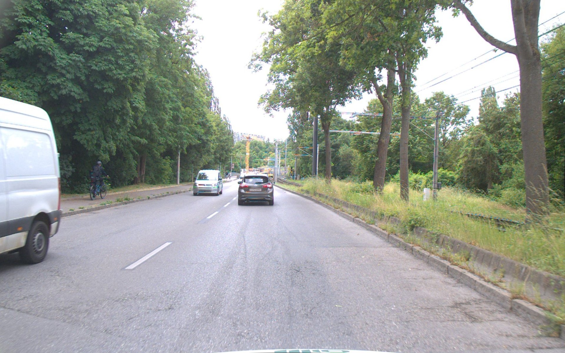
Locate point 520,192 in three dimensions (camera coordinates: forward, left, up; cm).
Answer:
(3280, -1610, -125)

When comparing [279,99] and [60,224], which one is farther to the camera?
[279,99]

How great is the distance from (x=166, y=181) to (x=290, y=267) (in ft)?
134

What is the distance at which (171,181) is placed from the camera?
172 feet

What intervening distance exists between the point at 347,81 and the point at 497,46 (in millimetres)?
13534

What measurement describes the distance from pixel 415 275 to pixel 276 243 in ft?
12.9

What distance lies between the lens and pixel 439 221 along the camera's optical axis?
1009 centimetres

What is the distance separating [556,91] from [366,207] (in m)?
15.9

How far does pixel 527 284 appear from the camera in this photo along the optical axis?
18.5ft

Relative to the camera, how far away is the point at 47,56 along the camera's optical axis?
72.1 ft

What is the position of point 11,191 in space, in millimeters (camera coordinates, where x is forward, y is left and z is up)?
(7160, 4161, -256)

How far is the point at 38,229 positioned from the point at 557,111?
2949 cm

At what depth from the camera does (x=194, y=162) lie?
58.9 meters

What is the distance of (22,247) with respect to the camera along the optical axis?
24.5 feet

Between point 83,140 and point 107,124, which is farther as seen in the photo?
point 107,124

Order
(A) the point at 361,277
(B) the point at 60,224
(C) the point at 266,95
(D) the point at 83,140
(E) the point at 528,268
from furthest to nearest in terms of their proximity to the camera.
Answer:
1. (C) the point at 266,95
2. (D) the point at 83,140
3. (B) the point at 60,224
4. (A) the point at 361,277
5. (E) the point at 528,268

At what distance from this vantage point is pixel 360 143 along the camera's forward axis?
6831 cm

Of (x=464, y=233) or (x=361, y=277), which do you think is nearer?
(x=361, y=277)

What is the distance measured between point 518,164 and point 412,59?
24.4m

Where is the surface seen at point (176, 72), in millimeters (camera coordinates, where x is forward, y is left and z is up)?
(36960, 8604, 7476)

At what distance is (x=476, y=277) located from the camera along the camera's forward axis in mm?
6660

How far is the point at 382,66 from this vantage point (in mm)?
16822

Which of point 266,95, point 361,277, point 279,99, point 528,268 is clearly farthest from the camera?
point 279,99
